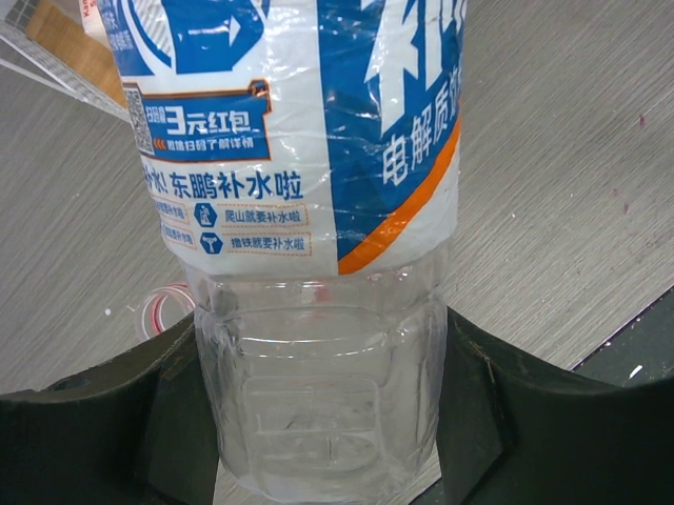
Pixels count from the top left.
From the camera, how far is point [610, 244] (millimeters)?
341
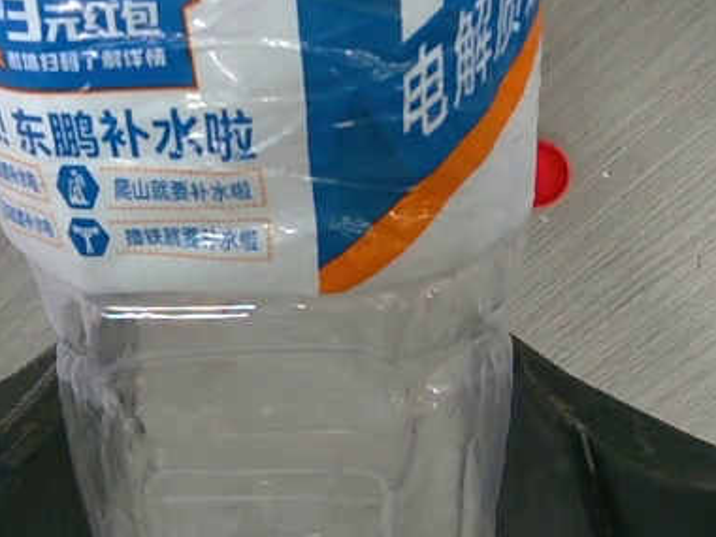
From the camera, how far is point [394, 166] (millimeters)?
76
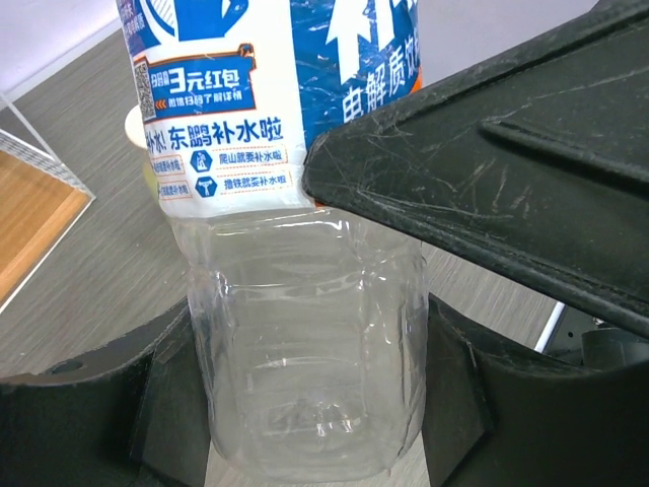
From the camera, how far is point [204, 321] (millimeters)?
98
